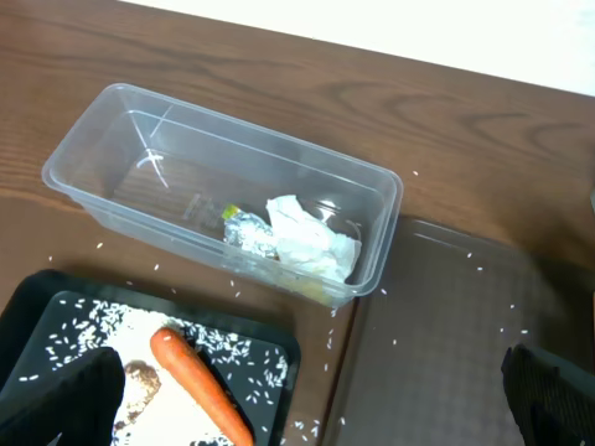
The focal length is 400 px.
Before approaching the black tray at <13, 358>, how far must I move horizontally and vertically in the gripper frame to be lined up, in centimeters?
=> It's 28.2cm to the left and 20.5cm down.
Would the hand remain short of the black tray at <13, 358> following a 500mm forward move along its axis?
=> no
